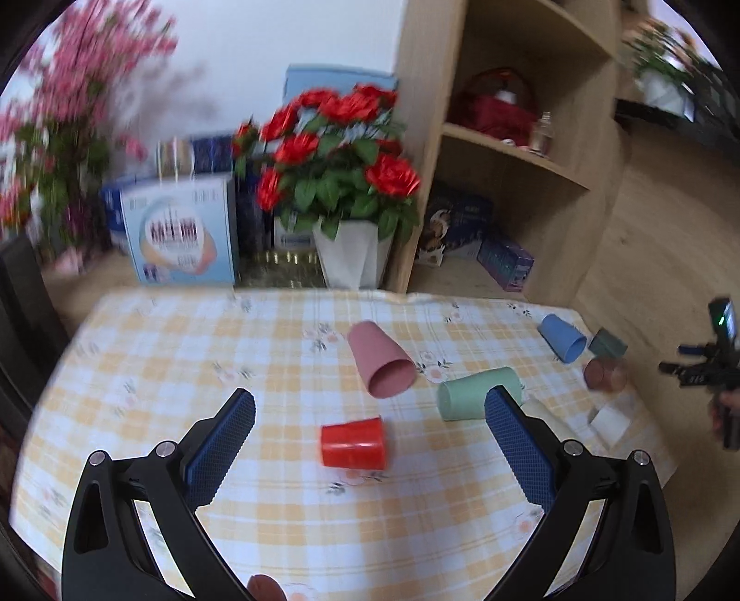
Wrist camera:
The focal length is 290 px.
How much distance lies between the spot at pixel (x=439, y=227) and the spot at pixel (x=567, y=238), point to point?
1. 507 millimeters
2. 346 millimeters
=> 2
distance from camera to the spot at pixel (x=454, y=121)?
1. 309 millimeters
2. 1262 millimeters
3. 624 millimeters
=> 3
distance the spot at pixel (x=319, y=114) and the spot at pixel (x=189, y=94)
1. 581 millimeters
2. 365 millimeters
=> 1
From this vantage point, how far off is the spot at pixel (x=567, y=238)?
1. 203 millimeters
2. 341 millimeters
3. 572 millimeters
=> 3
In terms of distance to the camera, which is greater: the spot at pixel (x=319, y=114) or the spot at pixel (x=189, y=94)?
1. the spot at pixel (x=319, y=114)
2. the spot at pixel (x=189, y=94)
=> 2
